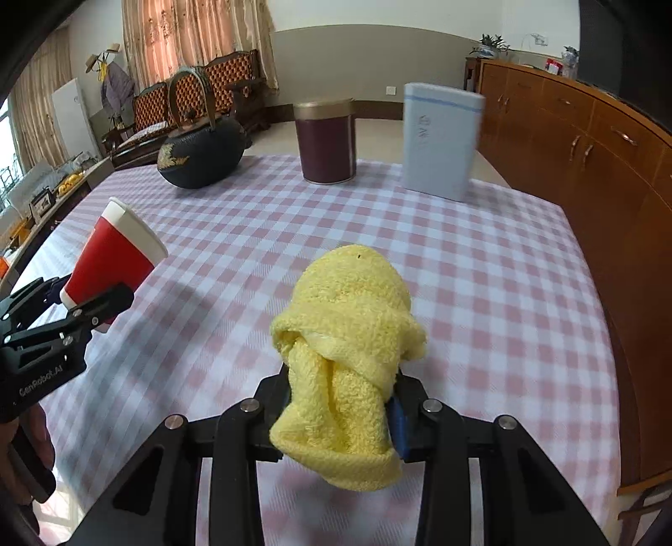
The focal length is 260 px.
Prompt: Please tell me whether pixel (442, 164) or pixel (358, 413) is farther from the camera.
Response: Pixel (442, 164) is the farther one.

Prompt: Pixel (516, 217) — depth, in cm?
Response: It's roughly 23.7 centimeters from the lens.

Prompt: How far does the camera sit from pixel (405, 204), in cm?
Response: Roughly 25.2 centimeters.

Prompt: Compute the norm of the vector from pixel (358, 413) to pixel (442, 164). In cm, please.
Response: My estimate is 25.4 centimeters.

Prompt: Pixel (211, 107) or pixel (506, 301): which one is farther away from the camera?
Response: Pixel (211, 107), it's more distant.

